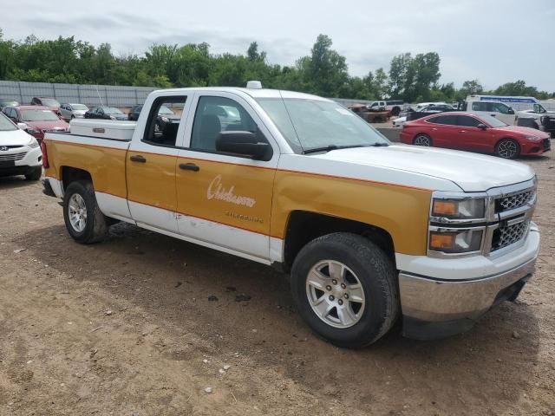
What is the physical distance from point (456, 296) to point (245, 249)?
1744 millimetres

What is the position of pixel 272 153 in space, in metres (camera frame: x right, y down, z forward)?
(-0.04, -0.43, 3.64)

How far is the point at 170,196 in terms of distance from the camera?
14.6 feet

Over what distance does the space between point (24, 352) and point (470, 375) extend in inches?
125

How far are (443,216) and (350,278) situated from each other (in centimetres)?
86

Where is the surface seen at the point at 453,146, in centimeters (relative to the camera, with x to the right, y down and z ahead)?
(594, -206, 1555)

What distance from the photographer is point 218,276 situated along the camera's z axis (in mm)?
4859

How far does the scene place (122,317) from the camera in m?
3.94

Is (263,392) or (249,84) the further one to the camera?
(249,84)

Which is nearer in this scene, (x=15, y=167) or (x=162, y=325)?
(x=162, y=325)

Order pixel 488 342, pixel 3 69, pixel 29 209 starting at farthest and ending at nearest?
1. pixel 3 69
2. pixel 29 209
3. pixel 488 342

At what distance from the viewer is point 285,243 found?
11.9ft

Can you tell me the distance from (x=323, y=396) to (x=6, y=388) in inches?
80.1

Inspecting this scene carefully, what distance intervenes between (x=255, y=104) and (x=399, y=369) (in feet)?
7.76

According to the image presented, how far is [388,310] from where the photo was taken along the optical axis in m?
3.10

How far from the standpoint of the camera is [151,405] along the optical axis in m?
2.83

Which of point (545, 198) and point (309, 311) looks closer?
point (309, 311)

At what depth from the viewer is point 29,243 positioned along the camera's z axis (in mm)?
5969

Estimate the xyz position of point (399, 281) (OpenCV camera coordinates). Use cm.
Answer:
(80, 48, 302)

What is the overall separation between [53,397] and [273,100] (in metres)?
2.85

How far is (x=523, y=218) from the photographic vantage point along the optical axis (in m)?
3.29

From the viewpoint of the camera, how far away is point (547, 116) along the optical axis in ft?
74.1

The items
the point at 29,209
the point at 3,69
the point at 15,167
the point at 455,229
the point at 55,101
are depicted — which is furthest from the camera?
the point at 3,69
